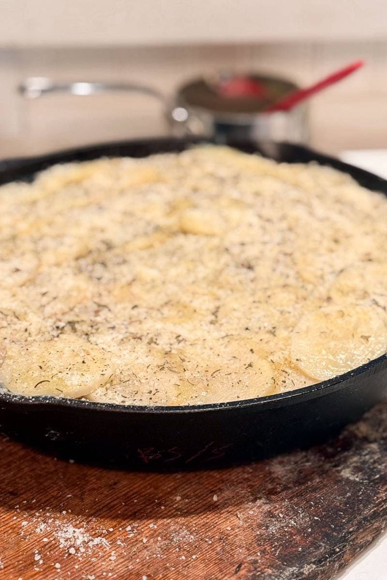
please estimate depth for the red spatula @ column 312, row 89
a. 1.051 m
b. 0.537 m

a. 1.051 m

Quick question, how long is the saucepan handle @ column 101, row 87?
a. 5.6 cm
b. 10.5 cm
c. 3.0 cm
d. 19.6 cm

d. 19.6 cm

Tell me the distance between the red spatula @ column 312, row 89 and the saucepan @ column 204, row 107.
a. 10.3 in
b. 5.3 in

b. 5.3 in

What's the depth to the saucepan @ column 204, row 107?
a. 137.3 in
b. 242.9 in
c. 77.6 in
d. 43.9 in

d. 43.9 in

